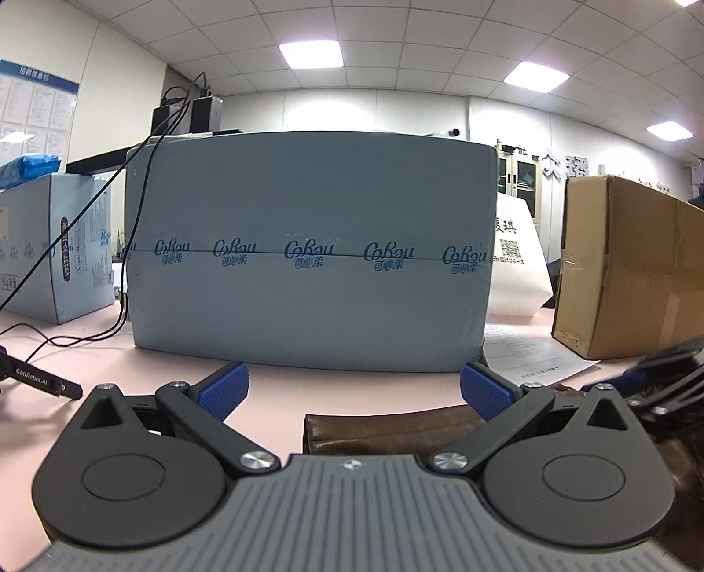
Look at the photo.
Check whether the distance from the camera to the pink table located at (131, 364) is below 20 inches.
yes
What's the distance to the large blue-grey carton located at (307, 254) from the camera position? Tell me briefly.
Estimated at 15 inches.
Need depth of the smaller blue carton located at (81, 275) from the camera. Tell me briefly.
Close to 19 inches.
